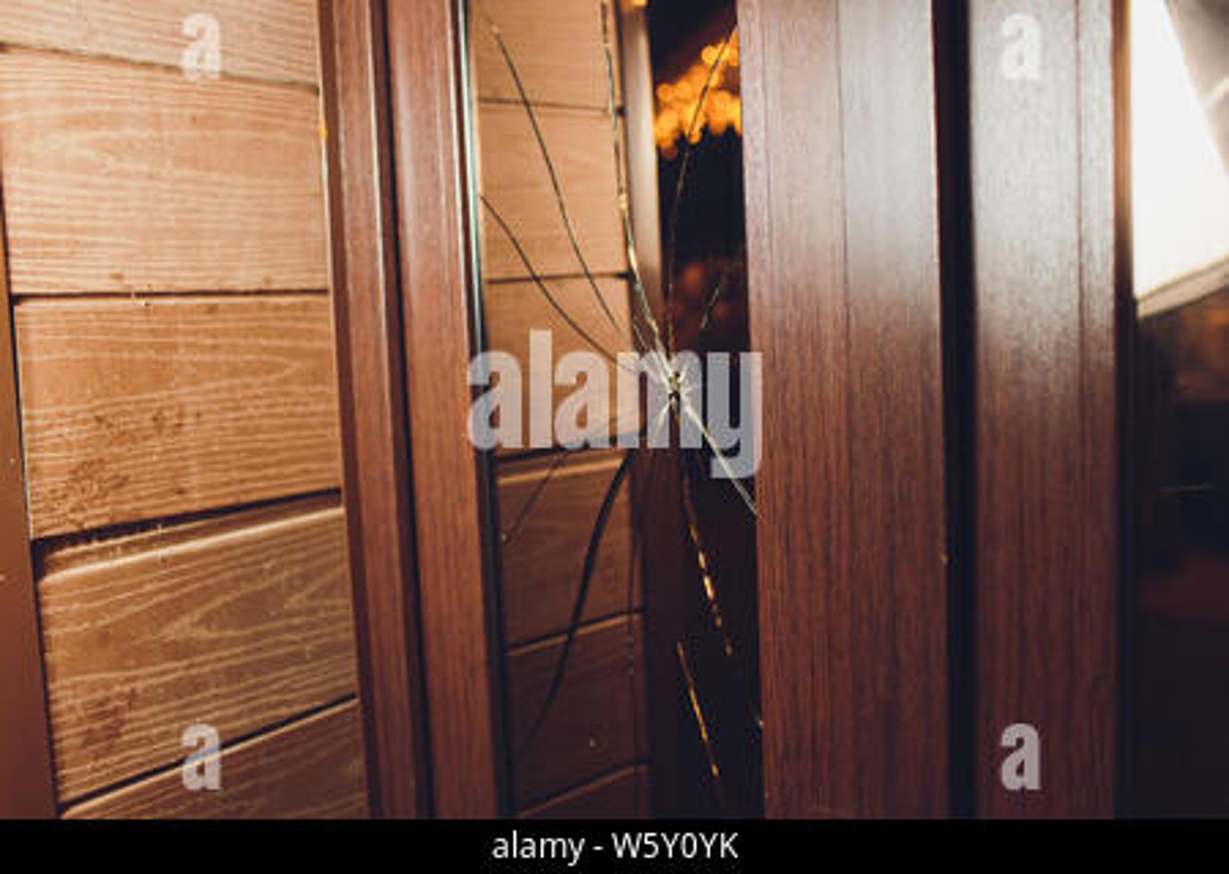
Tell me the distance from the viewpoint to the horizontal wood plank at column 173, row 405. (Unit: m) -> 0.583 meters
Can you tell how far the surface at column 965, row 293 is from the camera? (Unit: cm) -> 42.3 centimeters
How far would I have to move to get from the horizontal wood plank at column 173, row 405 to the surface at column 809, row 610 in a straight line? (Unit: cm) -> 38.0 centimeters
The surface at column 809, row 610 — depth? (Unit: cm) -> 46.0 centimeters
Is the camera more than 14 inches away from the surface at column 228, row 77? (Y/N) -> Y
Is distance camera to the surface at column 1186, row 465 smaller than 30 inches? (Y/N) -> Y
